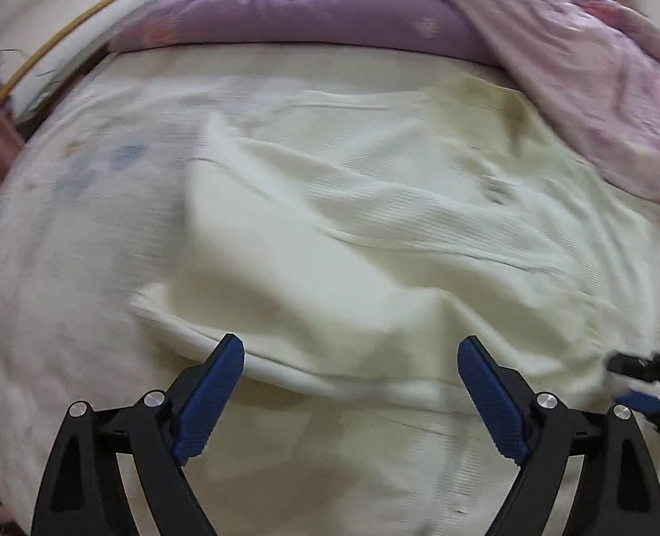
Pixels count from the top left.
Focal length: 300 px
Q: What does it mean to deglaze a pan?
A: Loosening browned bits with liquid
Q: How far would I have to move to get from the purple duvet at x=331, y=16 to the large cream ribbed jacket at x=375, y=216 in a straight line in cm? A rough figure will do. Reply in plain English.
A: approx 36 cm
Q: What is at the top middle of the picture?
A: A padded piece of purple bedding lies at the top middle.
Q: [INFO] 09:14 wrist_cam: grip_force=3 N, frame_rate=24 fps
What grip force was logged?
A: The logged grip force was 3 N.
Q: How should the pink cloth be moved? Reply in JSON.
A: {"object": "pink cloth", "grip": "pinch a loose fold", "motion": "lift slowly, then pull aside"}
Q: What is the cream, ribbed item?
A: A piece of clothing
